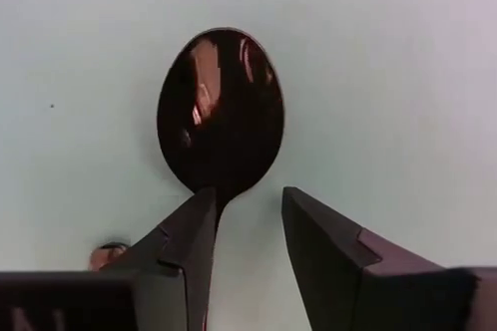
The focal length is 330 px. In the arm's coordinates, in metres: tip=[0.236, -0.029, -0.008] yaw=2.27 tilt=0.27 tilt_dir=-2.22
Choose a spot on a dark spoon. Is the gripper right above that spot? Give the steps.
Dark spoon: at (222, 107)
Where the gripper would land: (257, 201)
Offset right in the image: about -0.012 m
Offset up in the image: about 0.034 m
Image right, in the arm's axes = (cos(yaw), sin(yaw)) = (cos(2.27), sin(2.27)) = (-0.644, 0.765)
Image up, in the arm's axes = (-sin(yaw), cos(yaw)) = (-0.765, -0.644)
Move = offset right * image right + offset up * image up = -0.012 * (-0.644, 0.765) + 0.034 * (-0.765, -0.644) = (-0.018, -0.031) m
Goal = tip + move = (0.236, -0.029) + (-0.018, -0.031) = (0.218, -0.060) m
Distance to move = sqrt((-0.018)^2 + (-0.031)^2) = 0.036 m
Lined up (within 0.02 m)? 0.036 >= 0.02, so no
